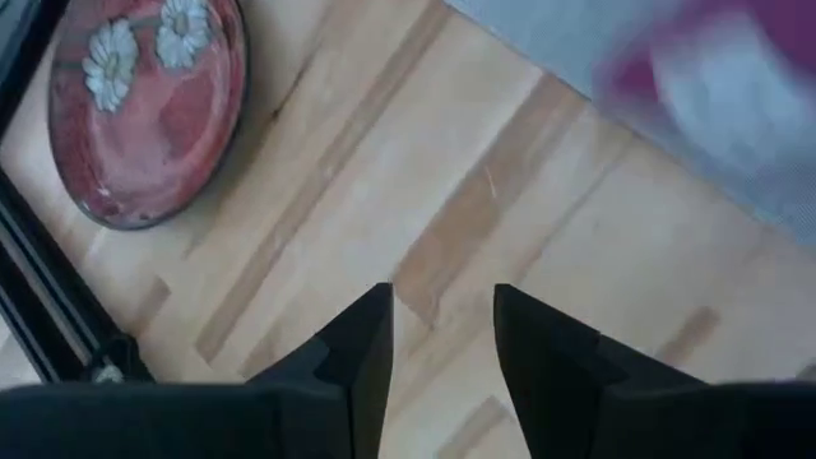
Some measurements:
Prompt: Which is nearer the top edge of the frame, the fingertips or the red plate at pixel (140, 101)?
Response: The red plate at pixel (140, 101)

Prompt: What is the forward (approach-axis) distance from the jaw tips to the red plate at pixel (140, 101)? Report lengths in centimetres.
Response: Around 24.8 centimetres

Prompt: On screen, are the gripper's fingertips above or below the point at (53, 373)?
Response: Above

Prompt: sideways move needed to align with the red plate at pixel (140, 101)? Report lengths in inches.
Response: Left: 9.0 inches

